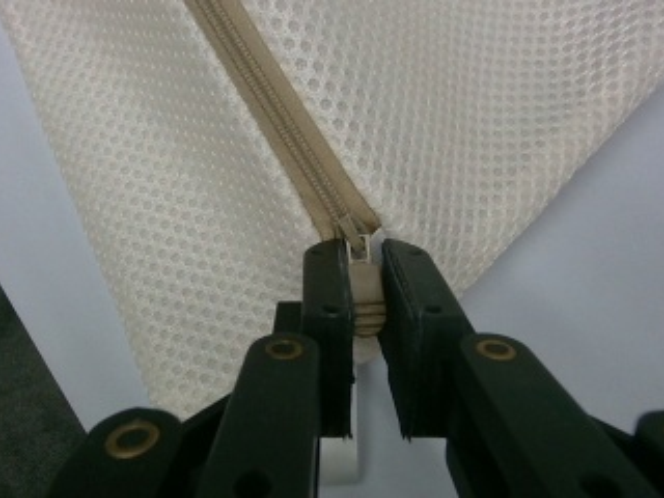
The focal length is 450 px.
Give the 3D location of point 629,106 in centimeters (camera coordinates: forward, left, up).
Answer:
(12.7, -8.4, 4.0)

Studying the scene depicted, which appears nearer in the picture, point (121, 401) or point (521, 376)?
point (521, 376)

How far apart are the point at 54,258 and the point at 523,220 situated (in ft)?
0.439

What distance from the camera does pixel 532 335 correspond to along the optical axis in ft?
0.395

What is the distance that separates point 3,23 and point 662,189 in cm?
21.0

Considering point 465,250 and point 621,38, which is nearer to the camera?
point 465,250

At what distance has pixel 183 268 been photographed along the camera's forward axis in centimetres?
10.9

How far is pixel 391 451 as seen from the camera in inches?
4.97

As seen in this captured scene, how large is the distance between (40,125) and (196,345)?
9.5cm

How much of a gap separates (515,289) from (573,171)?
0.037 meters

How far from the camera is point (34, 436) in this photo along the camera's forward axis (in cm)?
18.3

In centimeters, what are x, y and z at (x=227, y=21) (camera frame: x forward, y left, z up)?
(9.9, 2.3, 5.1)

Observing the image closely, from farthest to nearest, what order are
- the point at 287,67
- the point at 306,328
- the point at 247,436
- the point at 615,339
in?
the point at 615,339, the point at 287,67, the point at 306,328, the point at 247,436

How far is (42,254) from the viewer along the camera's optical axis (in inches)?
5.34

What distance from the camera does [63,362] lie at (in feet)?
0.451

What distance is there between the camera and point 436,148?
0.111 meters

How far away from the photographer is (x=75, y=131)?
122mm
